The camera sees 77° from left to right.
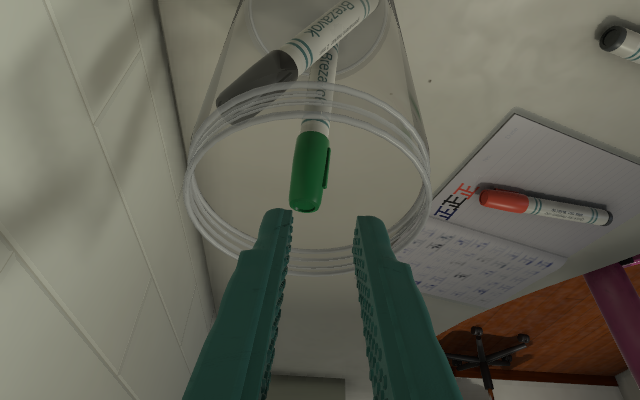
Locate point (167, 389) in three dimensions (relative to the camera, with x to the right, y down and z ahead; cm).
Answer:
(-15.0, 18.6, 39.5)

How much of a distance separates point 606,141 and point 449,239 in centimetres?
17.4

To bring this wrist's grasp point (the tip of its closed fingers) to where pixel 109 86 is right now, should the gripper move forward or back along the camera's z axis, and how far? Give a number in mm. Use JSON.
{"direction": "forward", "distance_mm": 54}

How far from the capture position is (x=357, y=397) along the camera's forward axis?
936 mm

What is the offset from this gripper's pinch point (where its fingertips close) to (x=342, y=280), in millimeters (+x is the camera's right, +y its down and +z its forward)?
(29, 96, 373)

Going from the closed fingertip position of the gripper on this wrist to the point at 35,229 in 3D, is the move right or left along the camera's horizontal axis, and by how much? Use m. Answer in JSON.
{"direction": "left", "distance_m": 0.120}

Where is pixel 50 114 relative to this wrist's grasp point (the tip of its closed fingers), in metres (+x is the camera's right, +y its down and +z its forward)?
(-0.116, -0.049, 0.004)

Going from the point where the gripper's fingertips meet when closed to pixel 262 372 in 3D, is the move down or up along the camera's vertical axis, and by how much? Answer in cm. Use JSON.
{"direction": "down", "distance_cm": 2.3}

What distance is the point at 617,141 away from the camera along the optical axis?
0.354 meters

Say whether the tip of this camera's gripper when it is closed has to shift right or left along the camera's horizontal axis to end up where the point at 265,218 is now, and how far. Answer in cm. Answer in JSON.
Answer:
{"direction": "left", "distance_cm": 2.2}

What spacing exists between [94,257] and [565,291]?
7.592 ft

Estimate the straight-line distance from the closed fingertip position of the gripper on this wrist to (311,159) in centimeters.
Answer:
5.7

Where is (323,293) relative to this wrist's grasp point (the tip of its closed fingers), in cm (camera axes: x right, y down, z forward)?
(0.4, 12.0, 40.1)

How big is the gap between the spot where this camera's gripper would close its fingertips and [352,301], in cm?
44.1

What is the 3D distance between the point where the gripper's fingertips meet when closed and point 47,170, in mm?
121

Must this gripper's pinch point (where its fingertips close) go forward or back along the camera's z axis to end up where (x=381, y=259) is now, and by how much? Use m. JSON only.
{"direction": "back", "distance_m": 0.038}

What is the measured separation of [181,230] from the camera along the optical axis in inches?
15.57

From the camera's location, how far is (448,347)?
2.605 metres

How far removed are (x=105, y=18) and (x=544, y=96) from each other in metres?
0.312

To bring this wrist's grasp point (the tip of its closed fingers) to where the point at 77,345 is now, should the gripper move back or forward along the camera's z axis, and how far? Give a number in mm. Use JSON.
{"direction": "forward", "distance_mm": 44}
